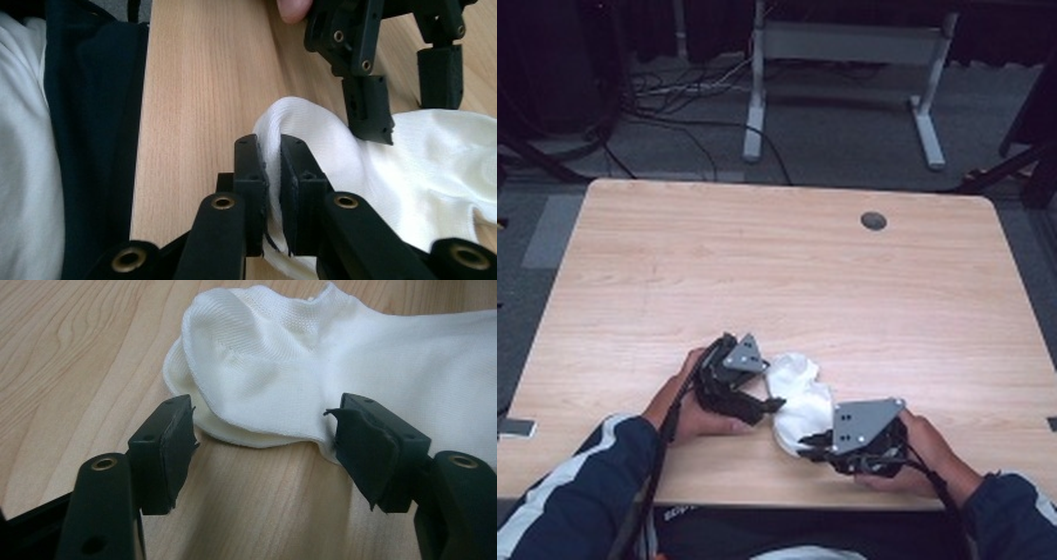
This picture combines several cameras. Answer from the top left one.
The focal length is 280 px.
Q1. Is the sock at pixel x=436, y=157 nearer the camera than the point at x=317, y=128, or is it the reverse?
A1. the point at x=317, y=128

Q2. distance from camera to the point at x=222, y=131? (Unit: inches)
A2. 6.2 in

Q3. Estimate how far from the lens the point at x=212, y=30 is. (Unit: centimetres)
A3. 19.4 cm

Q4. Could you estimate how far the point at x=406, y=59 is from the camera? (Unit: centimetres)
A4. 21.5 cm

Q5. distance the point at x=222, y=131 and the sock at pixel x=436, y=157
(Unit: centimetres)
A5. 12.4 cm

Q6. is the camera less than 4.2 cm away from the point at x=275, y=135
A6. no

